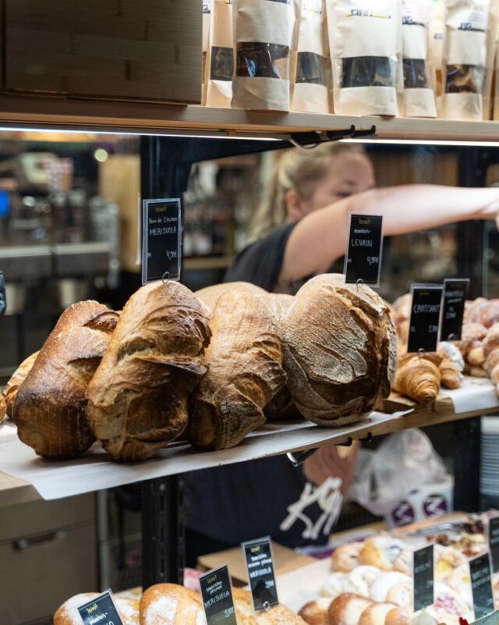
> I'm wondering whether the round boule loaf seen at (338, 350) is less wide than 7 cm.
no
> How far off is the round boule loaf seen at (338, 350) from the small bread roll seen at (381, 552)? A rough figure will do.
It comes to 68 cm.
> How much is the distance from the croissant seen at (419, 377) to the crusty rustic bread seen at (149, 372)? A rough figure will do.
I get 50 cm.
> Would the crusty rustic bread seen at (149, 372) go between two walls 30 cm apart?
yes
> the price tag on wire stand seen at (161, 239), width
A rough figure will do.
Just about 5 cm.
> The crusty rustic bread seen at (149, 372) — real length? A rough figure will do.
Best guess, 22 cm.
> The croissant seen at (419, 377) width? A rough figure will do.
I'd put it at 7 cm.
> Tell me how long the price tag on wire stand seen at (161, 239) is, end to end. A rough figure will do.
Around 10 cm, longest side.
